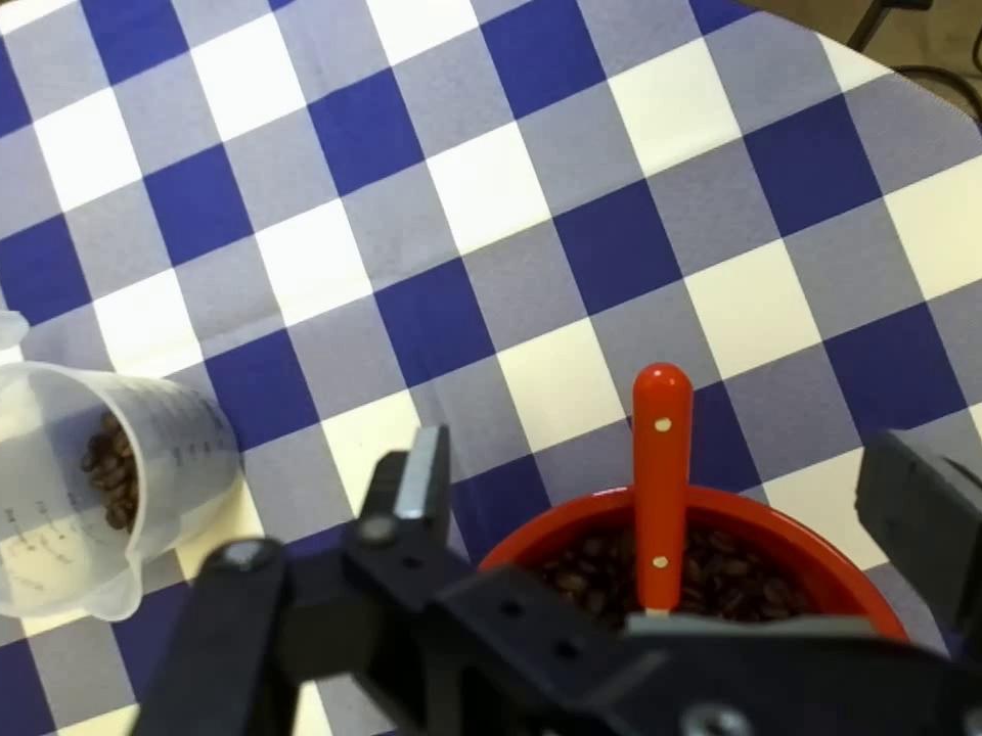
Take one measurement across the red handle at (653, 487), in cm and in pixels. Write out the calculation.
Physical size ≈ 1.7 cm
Endpoints: (634, 487), (687, 487)
Apparent size = 687 - 634 = 53 px
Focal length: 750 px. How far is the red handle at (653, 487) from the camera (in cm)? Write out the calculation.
Distance = focal length * physical size / apparent size = 750 * 1.7 / 53 = 24.1 cm
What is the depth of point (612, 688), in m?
0.08
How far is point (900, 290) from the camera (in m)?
0.29
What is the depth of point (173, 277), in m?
0.33
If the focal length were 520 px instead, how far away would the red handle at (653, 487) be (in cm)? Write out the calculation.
Distance = focal length * physical size / apparent size = 520 * 1.7 / 53 = 16.7 cm
